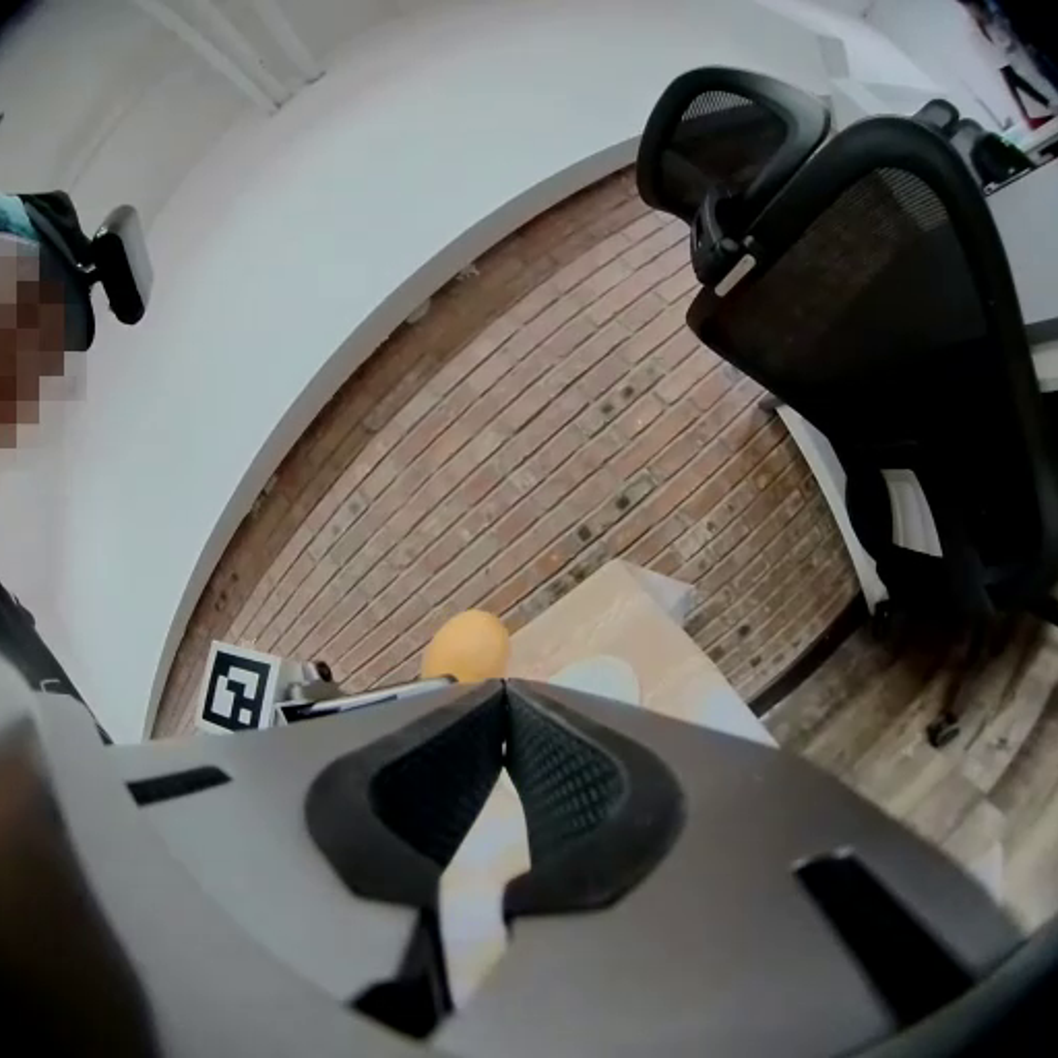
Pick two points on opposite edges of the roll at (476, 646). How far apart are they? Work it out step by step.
Real size ~ 6.2 cm
Edge pixels: (426, 646), (509, 646)
Apparent size = 509 - 426 = 83 px
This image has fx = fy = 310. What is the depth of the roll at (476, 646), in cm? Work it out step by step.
Distance from the camera = focal length * real size / apparent size = 310 * 6.2 / 83 = 23.2 cm
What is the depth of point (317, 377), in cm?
59.0
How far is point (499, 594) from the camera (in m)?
0.742
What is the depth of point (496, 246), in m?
0.618
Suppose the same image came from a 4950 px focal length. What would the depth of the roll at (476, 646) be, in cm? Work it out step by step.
Distance from the camera = focal length * real size / apparent size = 4950 * 6.2 / 83 = 369.8 cm
